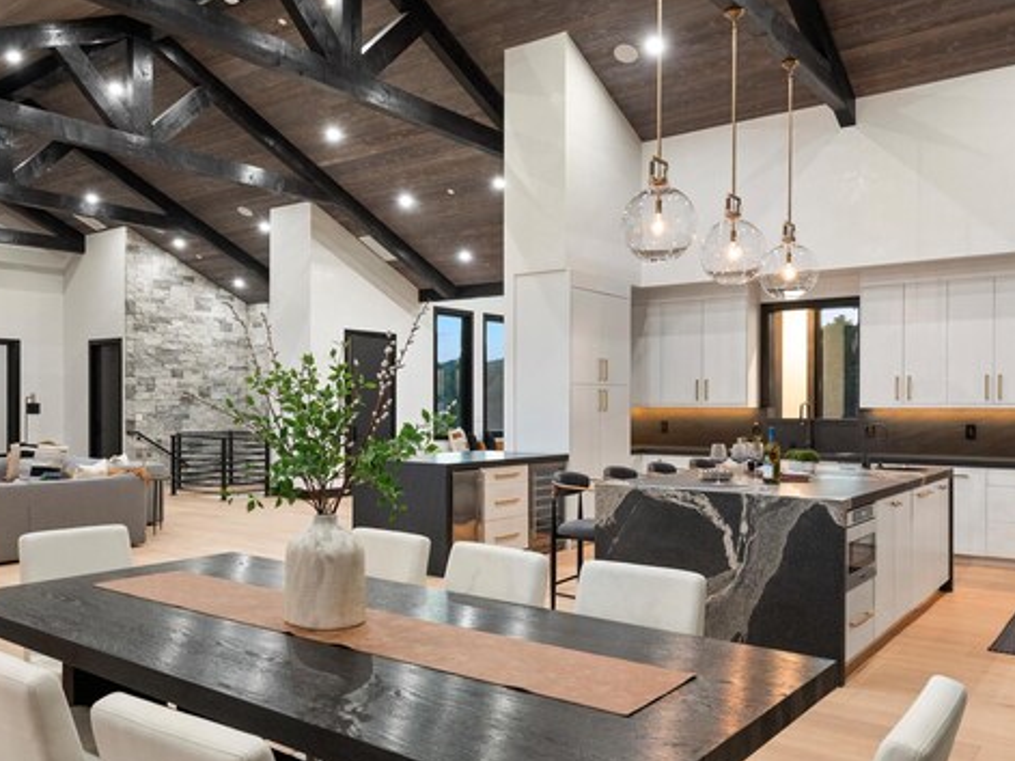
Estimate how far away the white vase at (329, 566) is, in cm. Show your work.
Endpoints: (323, 514), (323, 631)
Real span: about 27.7 cm
Span in the image = 631 - 514 = 117 px
Focal length: about 870 px
Distance = focal length * real span / span in the image = 870 * 27.7 / 117 = 206.0 cm
